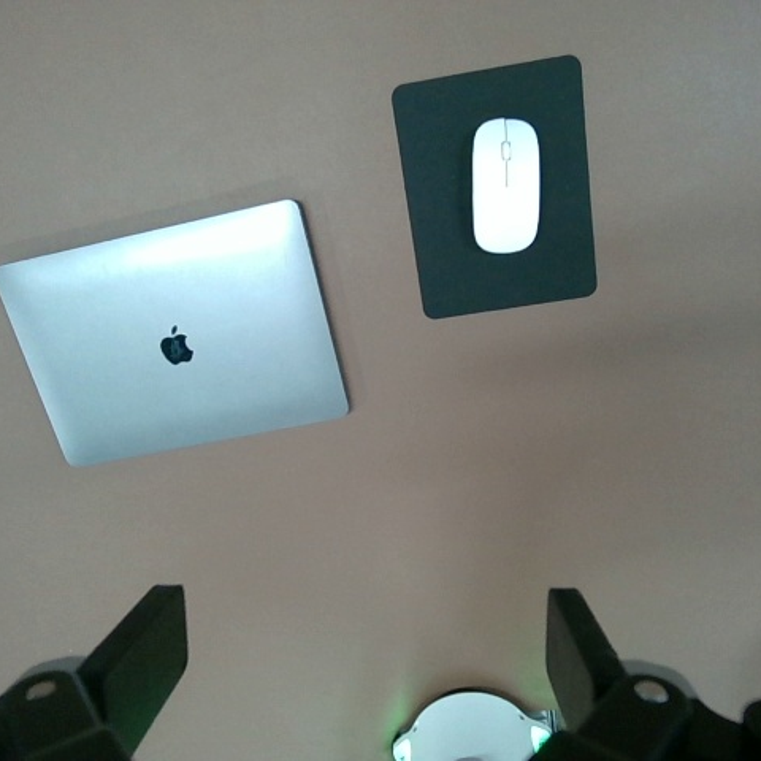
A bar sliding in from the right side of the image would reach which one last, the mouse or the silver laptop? the silver laptop
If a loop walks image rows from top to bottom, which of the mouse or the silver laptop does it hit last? the silver laptop
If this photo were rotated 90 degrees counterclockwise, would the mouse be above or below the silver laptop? above
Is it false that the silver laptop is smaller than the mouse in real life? yes
